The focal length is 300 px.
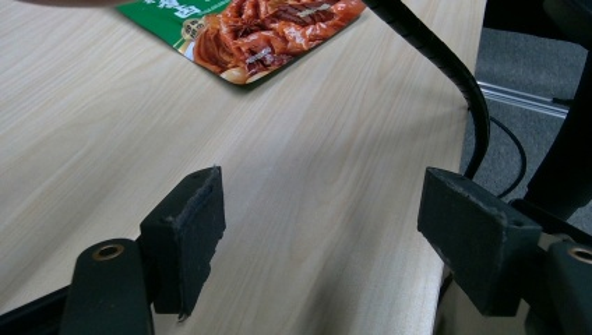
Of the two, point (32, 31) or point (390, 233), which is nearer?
point (390, 233)

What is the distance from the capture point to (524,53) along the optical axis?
1.29m

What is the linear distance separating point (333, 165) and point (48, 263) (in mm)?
163

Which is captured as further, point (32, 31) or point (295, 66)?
point (32, 31)

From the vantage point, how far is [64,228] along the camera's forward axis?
16.7cm

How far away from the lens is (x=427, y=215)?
96 millimetres

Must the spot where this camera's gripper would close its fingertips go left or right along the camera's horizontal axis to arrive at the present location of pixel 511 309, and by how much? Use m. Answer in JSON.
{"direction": "right", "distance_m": 0.041}

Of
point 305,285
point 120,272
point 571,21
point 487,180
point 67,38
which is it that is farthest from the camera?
point 487,180

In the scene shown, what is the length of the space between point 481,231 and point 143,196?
0.17 meters

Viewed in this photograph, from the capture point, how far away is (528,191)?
1.234 ft

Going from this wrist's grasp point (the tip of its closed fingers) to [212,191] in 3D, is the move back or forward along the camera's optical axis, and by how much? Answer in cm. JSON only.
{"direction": "back", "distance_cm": 2.4}

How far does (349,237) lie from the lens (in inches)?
6.34

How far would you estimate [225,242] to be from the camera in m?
0.16

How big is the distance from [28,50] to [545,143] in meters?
1.30

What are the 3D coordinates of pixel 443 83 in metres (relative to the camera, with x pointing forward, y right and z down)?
(0.231, 0.112, -0.065)

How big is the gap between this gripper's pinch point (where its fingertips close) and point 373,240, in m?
0.06

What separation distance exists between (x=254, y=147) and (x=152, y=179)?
0.07 meters

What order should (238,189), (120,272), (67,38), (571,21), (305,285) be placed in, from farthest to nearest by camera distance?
1. (67,38)
2. (571,21)
3. (238,189)
4. (305,285)
5. (120,272)

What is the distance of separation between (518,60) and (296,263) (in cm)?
153.4

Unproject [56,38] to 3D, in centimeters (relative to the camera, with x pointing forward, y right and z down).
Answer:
(27.4, -21.8, -11.8)

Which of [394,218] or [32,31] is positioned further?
[32,31]

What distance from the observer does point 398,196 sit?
0.575 ft

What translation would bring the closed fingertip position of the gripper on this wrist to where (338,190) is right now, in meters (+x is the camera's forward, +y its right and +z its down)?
(0.064, 0.015, 0.006)

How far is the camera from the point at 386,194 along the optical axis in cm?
17.6

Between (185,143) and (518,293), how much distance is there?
0.19 metres

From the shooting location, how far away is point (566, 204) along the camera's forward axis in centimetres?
35.1

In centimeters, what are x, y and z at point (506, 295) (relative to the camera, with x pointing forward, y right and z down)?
(6.9, 4.8, 2.9)
